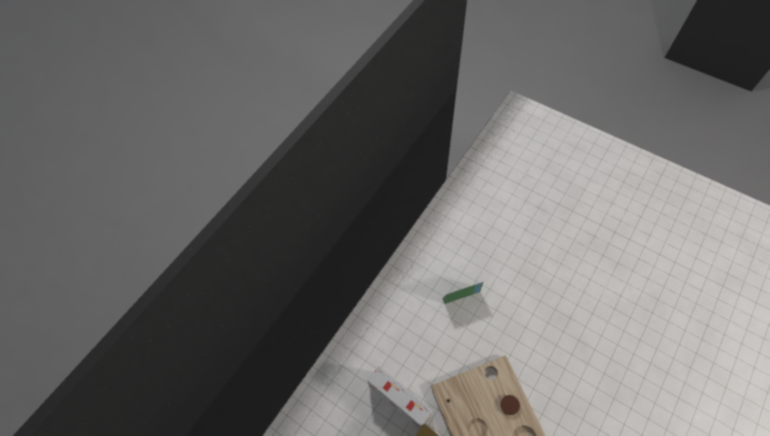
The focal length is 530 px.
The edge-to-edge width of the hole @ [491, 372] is 2.7 centimeters.
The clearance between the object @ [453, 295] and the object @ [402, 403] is 19.5 centimeters.
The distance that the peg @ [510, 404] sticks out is 0.8 centimeters.
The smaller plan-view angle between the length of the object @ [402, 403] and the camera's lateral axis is 39 degrees.
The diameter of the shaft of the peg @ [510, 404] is 3.6 centimeters.
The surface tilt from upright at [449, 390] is 90 degrees.
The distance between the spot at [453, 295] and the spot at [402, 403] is 24.3 centimeters.
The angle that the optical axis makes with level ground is 61 degrees.
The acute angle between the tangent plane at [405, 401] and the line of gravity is 90 degrees.
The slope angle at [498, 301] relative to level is 0 degrees.
